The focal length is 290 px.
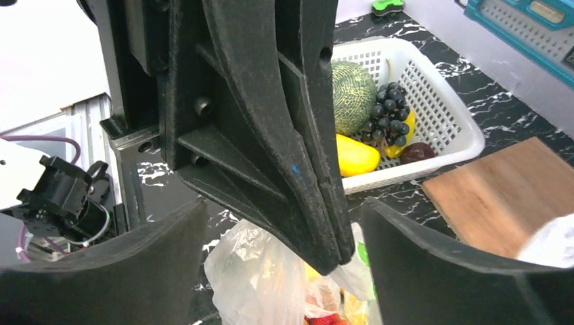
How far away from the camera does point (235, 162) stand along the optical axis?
0.112 metres

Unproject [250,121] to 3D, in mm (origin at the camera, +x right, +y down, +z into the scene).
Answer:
(-11, -13, 86)

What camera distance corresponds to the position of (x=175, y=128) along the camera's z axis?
0.348 feet

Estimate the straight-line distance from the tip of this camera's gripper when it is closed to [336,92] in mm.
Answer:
320

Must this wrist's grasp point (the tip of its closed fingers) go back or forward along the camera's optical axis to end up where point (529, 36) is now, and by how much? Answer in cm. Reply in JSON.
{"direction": "forward", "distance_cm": 6.5}

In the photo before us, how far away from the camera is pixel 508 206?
42.1 cm

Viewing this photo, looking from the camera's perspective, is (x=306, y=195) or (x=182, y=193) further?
(x=182, y=193)

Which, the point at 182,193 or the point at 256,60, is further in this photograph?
the point at 182,193

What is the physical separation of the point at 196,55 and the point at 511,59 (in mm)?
649

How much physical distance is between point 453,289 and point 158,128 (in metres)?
0.114

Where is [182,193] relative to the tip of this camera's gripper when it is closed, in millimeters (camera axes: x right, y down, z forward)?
(-173, 28, 339)

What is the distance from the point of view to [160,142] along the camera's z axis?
0.401ft

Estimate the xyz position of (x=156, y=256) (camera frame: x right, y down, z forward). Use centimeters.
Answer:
(-3.4, 2.4, 7.6)

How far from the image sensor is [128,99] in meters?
0.105

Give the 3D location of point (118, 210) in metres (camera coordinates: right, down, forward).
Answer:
(-0.278, 0.075, 0.480)

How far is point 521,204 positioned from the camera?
1.385ft

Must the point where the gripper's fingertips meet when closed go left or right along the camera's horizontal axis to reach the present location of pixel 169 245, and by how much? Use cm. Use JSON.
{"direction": "left", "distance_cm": 3.4}

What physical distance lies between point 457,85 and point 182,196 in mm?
562

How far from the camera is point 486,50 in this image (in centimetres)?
57.2

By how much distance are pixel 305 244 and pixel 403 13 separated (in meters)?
0.794

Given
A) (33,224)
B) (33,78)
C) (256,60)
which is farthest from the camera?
(33,78)

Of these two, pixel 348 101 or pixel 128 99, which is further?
pixel 348 101

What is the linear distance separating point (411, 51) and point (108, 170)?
57.1 cm

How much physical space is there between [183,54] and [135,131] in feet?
0.155

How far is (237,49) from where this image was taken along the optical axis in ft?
0.246

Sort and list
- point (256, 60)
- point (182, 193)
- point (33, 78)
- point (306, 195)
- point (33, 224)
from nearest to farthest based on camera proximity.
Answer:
1. point (256, 60)
2. point (306, 195)
3. point (33, 224)
4. point (182, 193)
5. point (33, 78)

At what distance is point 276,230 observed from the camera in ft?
0.397
